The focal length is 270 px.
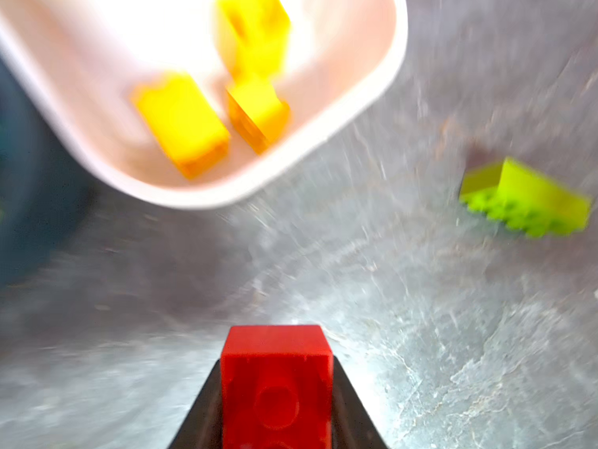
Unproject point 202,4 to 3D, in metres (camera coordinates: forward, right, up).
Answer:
(0.175, -0.066, 0.140)

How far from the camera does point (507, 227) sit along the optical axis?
21.1 centimetres

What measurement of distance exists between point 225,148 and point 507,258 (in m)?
0.21

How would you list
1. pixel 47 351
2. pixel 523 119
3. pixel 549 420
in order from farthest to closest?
pixel 523 119
pixel 549 420
pixel 47 351

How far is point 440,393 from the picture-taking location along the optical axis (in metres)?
0.18

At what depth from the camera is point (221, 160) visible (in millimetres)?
165

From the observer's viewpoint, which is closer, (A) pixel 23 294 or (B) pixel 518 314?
(A) pixel 23 294

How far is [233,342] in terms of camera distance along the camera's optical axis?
0.272 feet

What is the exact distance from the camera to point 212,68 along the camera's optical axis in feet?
0.56

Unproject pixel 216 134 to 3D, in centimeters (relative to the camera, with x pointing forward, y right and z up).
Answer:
(13.6, -4.4, 4.4)

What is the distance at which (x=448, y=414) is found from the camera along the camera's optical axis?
18.4 cm

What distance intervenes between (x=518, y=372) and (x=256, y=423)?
8.09 inches

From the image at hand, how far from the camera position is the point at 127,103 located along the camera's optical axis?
6.15 inches

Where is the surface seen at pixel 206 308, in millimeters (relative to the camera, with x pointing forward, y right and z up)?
(157, -56, -47)

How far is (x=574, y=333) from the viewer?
0.21 meters

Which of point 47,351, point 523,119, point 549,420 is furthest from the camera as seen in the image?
point 523,119

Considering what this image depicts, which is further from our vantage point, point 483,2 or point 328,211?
point 483,2

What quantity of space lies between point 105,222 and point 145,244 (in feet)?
0.09

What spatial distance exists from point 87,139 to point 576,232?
0.32m

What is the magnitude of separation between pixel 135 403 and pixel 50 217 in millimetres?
108

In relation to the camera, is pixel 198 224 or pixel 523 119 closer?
pixel 198 224

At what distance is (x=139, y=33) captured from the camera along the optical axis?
164mm

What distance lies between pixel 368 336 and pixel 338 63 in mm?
166
